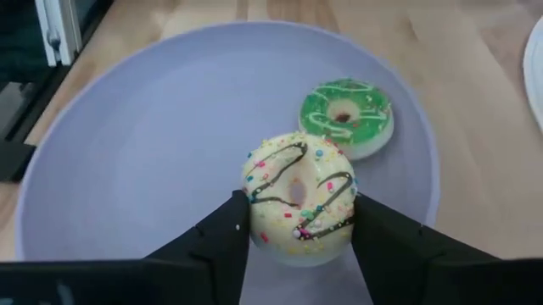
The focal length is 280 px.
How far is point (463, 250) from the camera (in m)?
0.061
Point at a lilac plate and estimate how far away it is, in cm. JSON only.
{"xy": [134, 169], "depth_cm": 14.7}
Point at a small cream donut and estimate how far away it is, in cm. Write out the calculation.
Location: (299, 174)
Edges: (290, 134), (313, 265)
Size in the image = √((313 - 290)² + (265 - 134)²) = 133 px
Real size ≈ 4.7 cm
Distance from the camera = focal length · real size / size in the image = 280 · 4.7 / 133 = 9.9 cm
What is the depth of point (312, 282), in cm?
11.5
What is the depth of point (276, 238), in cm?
8.9
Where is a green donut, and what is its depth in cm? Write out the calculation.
Location: (345, 113)
Edges: (311, 91), (389, 139)
Size in the image = √((389 - 311)² + (139 - 91)²) = 92 px
Real size ≈ 4.8 cm
Distance from the camera = focal length · real size / size in the image = 280 · 4.8 / 92 = 14.6 cm
